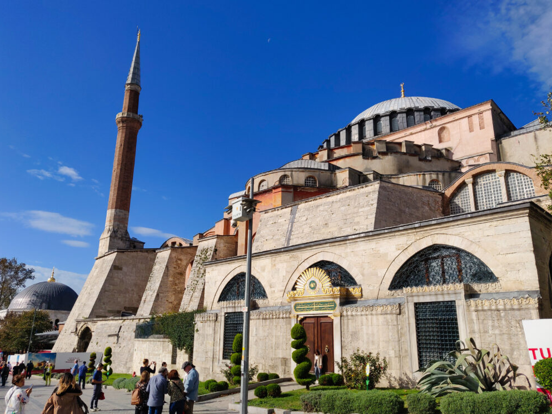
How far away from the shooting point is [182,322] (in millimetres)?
18583

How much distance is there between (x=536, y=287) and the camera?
9.03 m

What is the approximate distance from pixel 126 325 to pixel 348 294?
56.3 ft

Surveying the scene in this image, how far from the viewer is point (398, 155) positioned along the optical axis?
88.4ft

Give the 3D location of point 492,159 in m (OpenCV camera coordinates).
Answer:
(13.40, -2.95, 25.00)

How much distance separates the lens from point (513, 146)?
81.1 feet

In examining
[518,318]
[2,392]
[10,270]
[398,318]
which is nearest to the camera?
[518,318]

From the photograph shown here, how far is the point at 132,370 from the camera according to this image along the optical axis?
2257 cm

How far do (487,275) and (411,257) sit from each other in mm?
2040

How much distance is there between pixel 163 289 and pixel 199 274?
375 cm

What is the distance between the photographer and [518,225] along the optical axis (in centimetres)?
967

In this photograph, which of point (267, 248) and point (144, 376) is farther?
point (267, 248)

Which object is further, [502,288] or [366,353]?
[366,353]

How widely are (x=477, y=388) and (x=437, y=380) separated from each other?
79 cm

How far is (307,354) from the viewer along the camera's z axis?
13.1 metres

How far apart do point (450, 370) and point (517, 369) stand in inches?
56.2

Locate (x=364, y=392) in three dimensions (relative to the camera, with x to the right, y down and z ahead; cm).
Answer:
(188, 392, 855)

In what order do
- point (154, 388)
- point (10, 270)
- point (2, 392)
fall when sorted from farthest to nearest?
1. point (10, 270)
2. point (2, 392)
3. point (154, 388)

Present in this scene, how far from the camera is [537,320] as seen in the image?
8.01m

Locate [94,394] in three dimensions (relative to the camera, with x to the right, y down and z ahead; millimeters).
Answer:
(-4404, 4554, 9849)

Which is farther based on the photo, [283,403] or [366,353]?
[366,353]

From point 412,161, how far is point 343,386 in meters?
19.0

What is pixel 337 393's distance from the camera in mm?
8759
